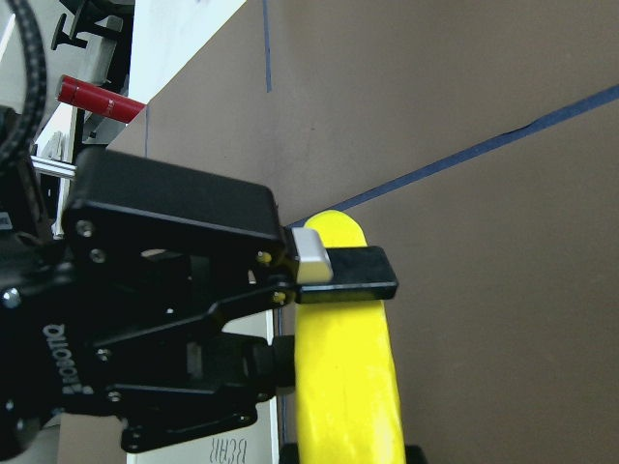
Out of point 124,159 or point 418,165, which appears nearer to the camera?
point 124,159

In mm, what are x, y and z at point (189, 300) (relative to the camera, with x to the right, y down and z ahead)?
(-40, 23, 148)

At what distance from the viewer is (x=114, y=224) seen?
0.403ft

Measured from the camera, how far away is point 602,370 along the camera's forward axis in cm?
28.3

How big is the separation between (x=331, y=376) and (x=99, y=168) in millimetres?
94

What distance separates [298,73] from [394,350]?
36.4 cm

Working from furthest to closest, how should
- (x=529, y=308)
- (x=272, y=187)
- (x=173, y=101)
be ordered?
(x=173, y=101)
(x=272, y=187)
(x=529, y=308)

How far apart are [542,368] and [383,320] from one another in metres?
0.21

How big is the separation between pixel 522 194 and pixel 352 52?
265 millimetres

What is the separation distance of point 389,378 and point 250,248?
0.195ft

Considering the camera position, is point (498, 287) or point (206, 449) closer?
point (498, 287)

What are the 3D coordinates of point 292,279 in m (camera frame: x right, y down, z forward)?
(-0.006, 0.016, 0.148)

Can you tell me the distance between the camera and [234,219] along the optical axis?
0.14 meters

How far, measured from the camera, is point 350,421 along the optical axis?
0.13 metres

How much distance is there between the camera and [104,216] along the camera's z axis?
0.12 m

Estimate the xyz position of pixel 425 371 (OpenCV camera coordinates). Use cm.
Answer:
(9.6, 11.8, 37.4)

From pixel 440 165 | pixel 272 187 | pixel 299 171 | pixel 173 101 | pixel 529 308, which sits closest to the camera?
pixel 529 308

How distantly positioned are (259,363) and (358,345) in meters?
0.05

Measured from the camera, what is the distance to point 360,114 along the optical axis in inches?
18.82

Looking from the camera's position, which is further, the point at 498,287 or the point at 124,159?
the point at 498,287

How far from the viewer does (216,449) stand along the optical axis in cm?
56.8

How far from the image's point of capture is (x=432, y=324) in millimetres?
376

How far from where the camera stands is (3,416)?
0.14 m
